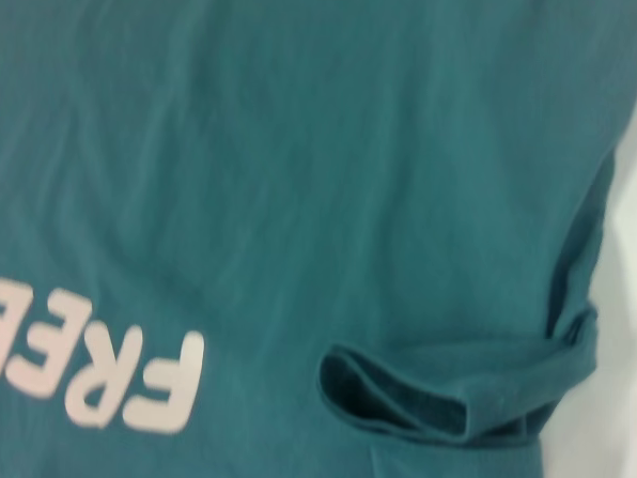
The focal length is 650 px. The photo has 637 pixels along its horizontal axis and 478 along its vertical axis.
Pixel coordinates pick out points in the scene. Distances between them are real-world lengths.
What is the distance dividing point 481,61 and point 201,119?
16.0 centimetres

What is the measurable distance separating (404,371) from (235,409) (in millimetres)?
79

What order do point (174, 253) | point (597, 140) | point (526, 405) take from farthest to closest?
1. point (174, 253)
2. point (597, 140)
3. point (526, 405)

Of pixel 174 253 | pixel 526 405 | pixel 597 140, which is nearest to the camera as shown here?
pixel 526 405

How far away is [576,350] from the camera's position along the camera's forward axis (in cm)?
25.5

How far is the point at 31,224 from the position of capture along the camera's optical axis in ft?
1.25

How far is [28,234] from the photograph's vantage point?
0.38 m

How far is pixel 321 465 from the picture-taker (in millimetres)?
268

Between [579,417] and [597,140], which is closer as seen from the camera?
[579,417]

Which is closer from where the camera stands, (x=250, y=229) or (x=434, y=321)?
(x=434, y=321)

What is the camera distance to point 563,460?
9.69 inches

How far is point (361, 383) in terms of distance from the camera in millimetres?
277

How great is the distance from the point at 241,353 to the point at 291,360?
0.03m

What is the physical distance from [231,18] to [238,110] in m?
0.07

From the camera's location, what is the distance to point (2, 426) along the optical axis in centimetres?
32.4

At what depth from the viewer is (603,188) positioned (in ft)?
0.94

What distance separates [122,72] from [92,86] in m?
0.02

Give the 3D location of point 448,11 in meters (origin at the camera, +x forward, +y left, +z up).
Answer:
(0.358, -0.071, 0.125)

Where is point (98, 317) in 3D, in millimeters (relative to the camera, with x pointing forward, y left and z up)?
(337, 113, -40)

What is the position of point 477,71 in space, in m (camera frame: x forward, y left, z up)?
(0.334, -0.082, 0.086)

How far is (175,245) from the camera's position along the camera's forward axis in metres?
0.34

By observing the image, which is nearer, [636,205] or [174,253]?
[636,205]
